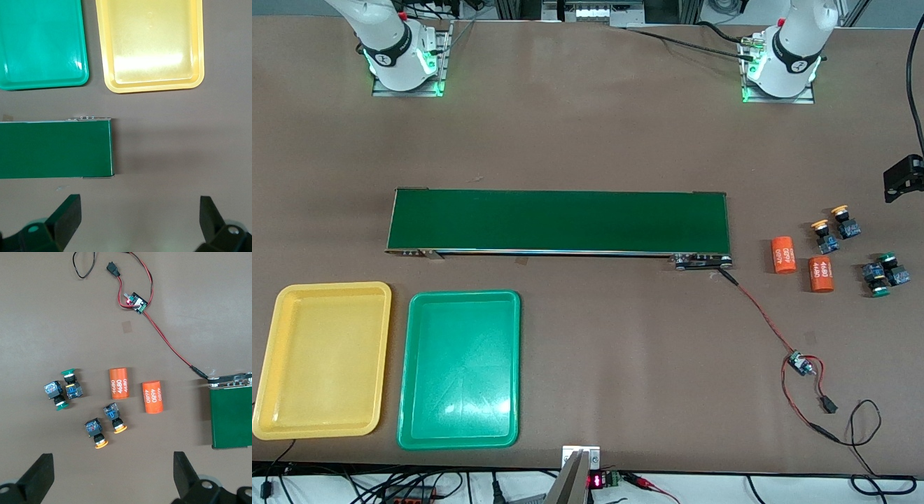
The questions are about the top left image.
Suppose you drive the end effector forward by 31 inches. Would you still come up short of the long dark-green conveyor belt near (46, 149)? no
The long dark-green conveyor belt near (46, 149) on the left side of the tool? yes
